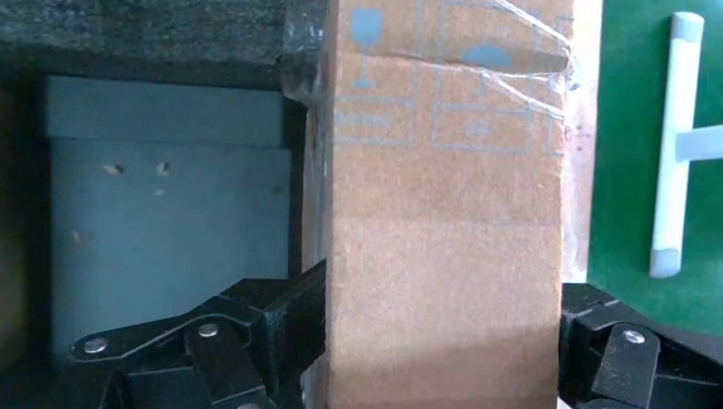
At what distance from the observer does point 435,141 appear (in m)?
0.113

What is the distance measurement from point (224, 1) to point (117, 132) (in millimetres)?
126

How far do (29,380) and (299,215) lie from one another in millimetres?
218

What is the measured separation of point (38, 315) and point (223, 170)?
0.175 meters

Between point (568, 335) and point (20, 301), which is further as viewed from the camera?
point (20, 301)

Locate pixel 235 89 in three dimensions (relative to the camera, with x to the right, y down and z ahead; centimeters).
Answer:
(-8.6, -7.8, 38.7)

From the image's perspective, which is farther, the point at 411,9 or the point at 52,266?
the point at 52,266

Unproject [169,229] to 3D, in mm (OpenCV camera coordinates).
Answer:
(-139, 19, 401)

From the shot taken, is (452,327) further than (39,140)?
No

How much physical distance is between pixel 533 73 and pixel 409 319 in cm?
5.7

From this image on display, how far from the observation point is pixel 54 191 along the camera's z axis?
0.387 metres

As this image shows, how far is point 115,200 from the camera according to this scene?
0.394 metres

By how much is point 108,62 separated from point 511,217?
28.1 centimetres

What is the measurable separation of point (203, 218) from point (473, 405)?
1.059ft

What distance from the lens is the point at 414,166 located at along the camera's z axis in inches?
4.44

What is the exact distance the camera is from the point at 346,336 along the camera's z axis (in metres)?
0.112

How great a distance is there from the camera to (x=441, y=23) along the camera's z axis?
113mm

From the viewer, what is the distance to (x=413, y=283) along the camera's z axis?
0.371ft

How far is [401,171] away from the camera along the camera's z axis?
113mm

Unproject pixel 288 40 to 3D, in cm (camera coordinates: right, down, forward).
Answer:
(-4.1, -9.2, 31.7)

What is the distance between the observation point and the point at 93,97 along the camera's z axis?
36.6 cm
